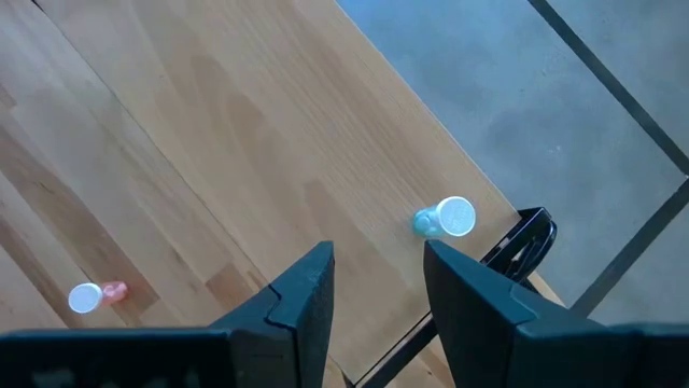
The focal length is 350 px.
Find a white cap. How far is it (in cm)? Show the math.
Pixel: (84, 300)
Edge pixels: (69, 305), (101, 290)
Size in pixels = √((101 − 69)² + (305 − 290)²) = 35 px
Actual size ≈ 3.4 cm
Distance from the camera = focal length × actual size / size in pixels = 350 × 3.4 / 35 = 34.0 cm
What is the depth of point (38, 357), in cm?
3.5
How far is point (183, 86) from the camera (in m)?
0.279
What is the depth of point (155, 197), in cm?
40.3
